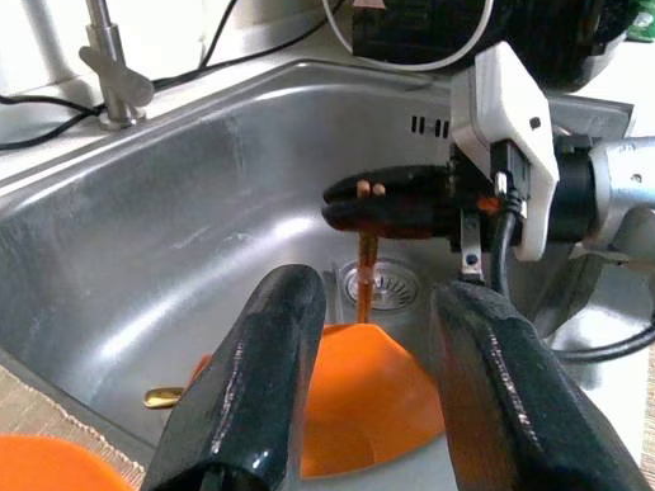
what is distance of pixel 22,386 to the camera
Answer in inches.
8.9 in.
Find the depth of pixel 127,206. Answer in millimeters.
460 mm.
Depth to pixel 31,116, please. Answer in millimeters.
465 mm.
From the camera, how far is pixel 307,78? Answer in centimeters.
61.5 cm.
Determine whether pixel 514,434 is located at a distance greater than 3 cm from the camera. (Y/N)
Y.
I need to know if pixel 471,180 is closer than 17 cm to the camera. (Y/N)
N.
